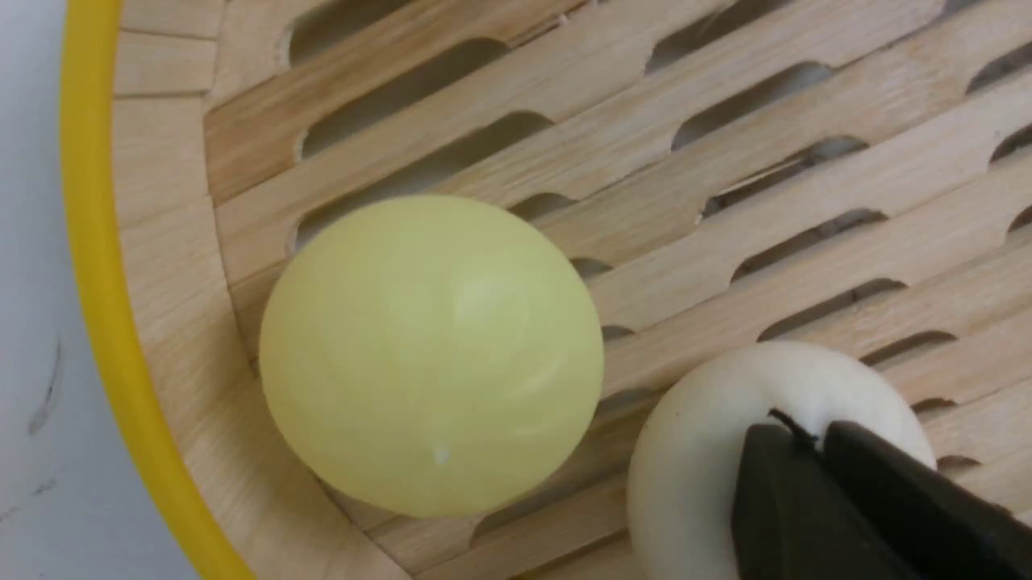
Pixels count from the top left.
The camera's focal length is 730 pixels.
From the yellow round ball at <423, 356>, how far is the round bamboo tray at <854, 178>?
I'd say 84 mm.
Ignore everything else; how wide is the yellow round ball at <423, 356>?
I'd put it at 53 mm.
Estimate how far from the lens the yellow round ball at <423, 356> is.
That's 105 mm.
